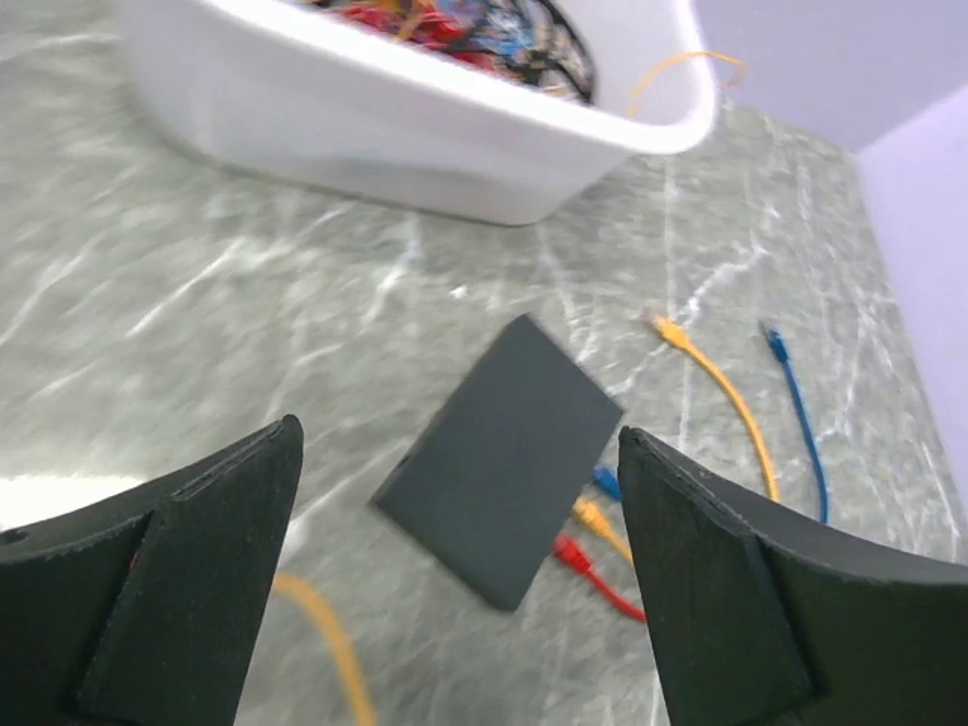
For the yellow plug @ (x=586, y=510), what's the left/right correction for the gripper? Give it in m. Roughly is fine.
Right: 0.07 metres.
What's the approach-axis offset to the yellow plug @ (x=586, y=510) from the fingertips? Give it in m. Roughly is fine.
0.09 metres.
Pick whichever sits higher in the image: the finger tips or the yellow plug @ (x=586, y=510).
The finger tips.
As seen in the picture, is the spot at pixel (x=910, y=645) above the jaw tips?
No.
